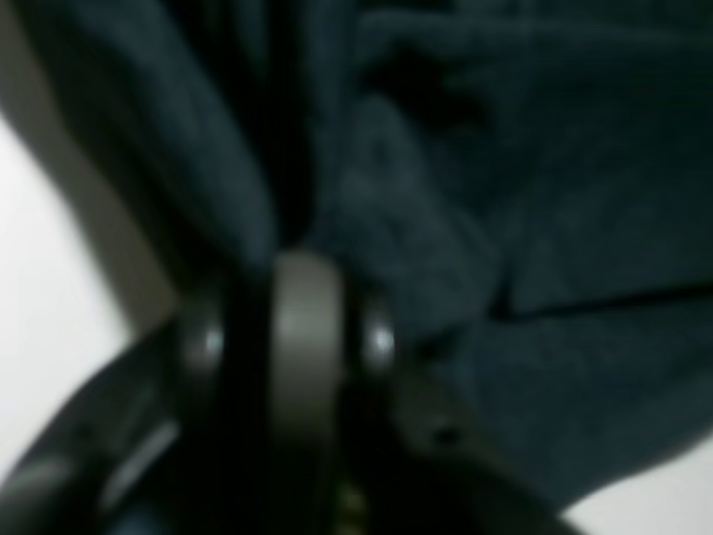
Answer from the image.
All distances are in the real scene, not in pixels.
Q1. Give an estimate of the distance between the spot at (46, 314) and the spot at (125, 195).
A1. 2.3 cm

Q2. Give an estimate of the distance between the spot at (483, 492) and the spot at (19, 70).
A2. 9.2 cm

Q3. Give an estimate of the distance between the spot at (58, 438) and the spot at (150, 280).
A3. 4.7 cm

Q4. Quick one: the spot at (125, 195) or the spot at (36, 472), which is farther out from the camera?
A4. The spot at (125, 195)

Q5. In this picture, how far from the camera is the spot at (58, 438)?
A5. 8.1 cm

Q6. How far does the spot at (150, 280) lie from the point of view of this shot?
A6. 12.6 cm

